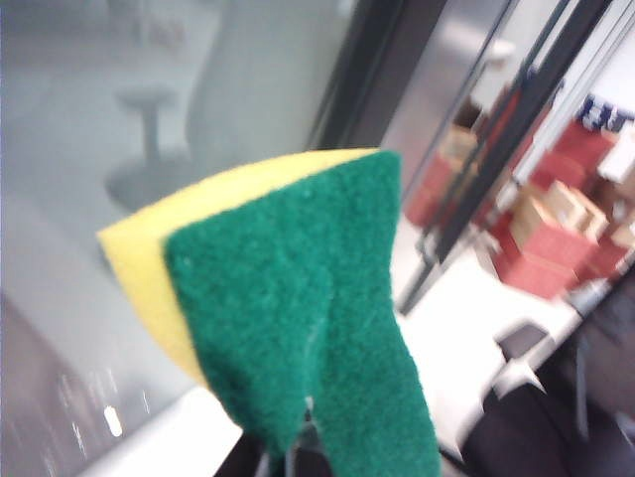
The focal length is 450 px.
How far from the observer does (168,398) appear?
1.879 ft

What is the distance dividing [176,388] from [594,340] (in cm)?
108.7

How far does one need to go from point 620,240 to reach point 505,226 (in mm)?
617

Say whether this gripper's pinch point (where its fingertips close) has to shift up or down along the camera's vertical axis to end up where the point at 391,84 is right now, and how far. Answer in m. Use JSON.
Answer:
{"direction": "up", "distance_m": 0.207}

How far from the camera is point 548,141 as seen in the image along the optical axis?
8.965ft

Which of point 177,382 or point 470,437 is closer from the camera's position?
point 177,382

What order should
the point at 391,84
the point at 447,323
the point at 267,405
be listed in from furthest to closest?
1. the point at 447,323
2. the point at 391,84
3. the point at 267,405

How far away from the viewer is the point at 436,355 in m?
1.88

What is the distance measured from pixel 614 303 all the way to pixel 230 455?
1.32 m

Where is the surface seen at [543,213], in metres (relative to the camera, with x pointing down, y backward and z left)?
(-0.147, -2.516, -1.207)

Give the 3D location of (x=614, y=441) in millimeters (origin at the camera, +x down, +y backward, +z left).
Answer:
(444, -990, -635)

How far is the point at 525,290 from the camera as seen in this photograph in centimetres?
263.0

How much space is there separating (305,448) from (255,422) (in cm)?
1.1

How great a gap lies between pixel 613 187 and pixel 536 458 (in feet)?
6.87

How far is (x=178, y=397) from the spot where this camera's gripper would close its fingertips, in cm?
54.6

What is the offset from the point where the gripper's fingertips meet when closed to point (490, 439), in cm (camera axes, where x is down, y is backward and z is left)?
(43.2, -96.9, -39.6)

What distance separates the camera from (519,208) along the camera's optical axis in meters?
2.76

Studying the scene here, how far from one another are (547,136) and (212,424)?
9.004 ft

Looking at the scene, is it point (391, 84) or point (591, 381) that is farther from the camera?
point (591, 381)

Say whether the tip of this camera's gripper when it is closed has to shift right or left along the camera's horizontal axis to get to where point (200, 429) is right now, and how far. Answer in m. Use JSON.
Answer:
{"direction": "left", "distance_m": 0.144}

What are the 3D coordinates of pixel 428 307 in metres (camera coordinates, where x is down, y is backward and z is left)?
(0.325, -2.156, -0.489)

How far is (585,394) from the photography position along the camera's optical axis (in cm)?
121.4

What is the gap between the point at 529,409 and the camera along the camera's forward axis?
118.4cm

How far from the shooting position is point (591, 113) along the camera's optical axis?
2.60 meters

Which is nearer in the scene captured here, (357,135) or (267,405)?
(267,405)

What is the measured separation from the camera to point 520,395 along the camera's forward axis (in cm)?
122.3

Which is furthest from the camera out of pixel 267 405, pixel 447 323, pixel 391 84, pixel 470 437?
pixel 447 323
